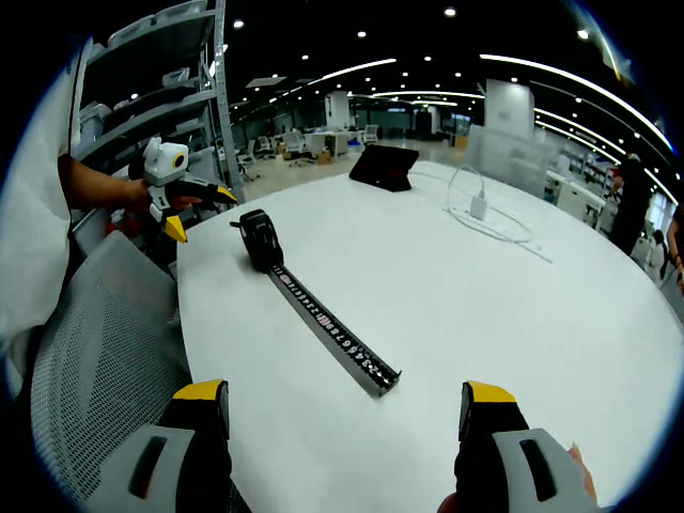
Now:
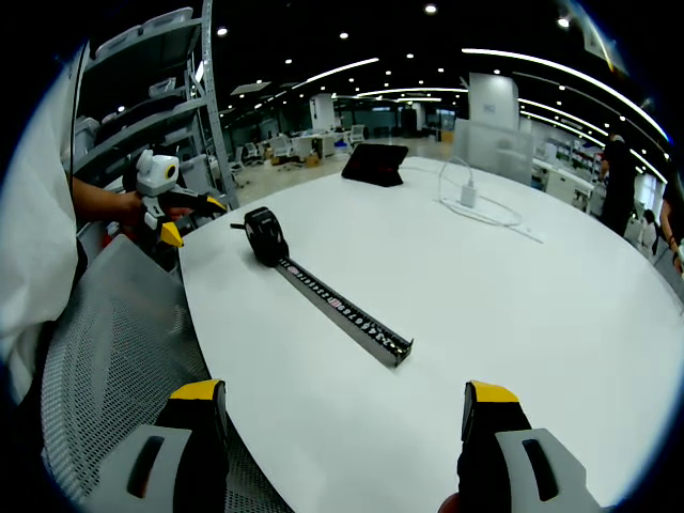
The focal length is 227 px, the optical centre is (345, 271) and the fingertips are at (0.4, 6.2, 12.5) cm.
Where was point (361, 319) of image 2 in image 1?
[349, 341]
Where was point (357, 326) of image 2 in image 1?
[344, 349]
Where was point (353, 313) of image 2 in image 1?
[341, 334]
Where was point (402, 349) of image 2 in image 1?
[388, 379]
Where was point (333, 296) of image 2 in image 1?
[323, 313]
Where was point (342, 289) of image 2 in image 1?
[333, 304]
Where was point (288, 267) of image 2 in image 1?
[280, 275]
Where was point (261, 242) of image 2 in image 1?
[254, 247]
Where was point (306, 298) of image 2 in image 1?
[295, 311]
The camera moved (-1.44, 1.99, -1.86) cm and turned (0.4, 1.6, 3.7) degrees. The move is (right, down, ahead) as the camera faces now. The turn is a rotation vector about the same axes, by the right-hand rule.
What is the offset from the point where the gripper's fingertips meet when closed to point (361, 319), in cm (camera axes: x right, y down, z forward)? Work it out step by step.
In image 1: (349, 341)
Lens distortion: small
Corrected for the turn = (349, 341) rotated by (-0.4, -1.6, -3.7) degrees = (347, 343)
Shift in y = 343 - 319 = 24 px
Pixels from centre = 343 - 271 = 72 px
Depth = (focal length × move down - pixels from centre × move ahead) / shift = (227 × 1.99 - 72 × (-1.86)) / 24 = (451.73 - (-133.92)) / 24 = 585.65 / 24 = 24.4 cm
Right of the camera = (x - centre x) × depth / focal length = (361 - 345) × 24.4 / 227 = 1.7 cm
Down from the camera = (y - centre y) × depth / focal length = (319 - 271) × 24.4 / 227 = 5.2 cm
Offset = (right, down, depth) - fingertips = (1.7, 5.2, 24.4) - (0.4, 6.2, 12.5) = (1.3, -1.0, 11.9) cm
If I closed now, would that point be between the fingertips? no
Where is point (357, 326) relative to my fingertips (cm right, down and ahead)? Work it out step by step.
In image 1: (344, 349)
Lens distortion: too large to triangulate
Depth ≈ 22.9 cm
Right of the camera ≈ 1.3 cm
Down from the camera ≈ 5.7 cm
Offset = (right, down, depth) - fingertips = (1.3, 5.7, 22.9) - (0.4, 6.2, 12.5) = (0.9, -0.5, 10.4) cm
If I closed now, would that point be between the fingertips? no
